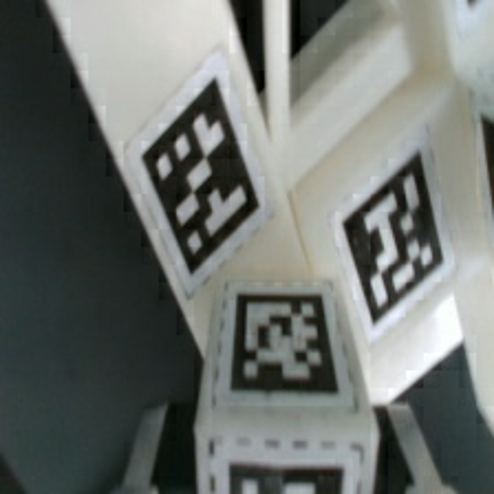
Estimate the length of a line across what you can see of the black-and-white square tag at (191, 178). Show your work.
Physical span ≈ 2.5 cm
Opposite edges: (146, 197), (252, 154)
Span in the image = √((252 - 146)² + (197 - 154)²) = 114 px
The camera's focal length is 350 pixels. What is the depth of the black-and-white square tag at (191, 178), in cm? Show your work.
Distance from the camera = focal length × physical span / span in the image = 350 × 2.5 / 114 = 7.7 cm
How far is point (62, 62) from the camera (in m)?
0.17
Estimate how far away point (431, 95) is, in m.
0.08
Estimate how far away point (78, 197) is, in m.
0.18
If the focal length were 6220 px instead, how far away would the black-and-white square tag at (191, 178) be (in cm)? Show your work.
Distance from the camera = focal length × physical span / span in the image = 6220 × 2.5 / 114 = 136.4 cm
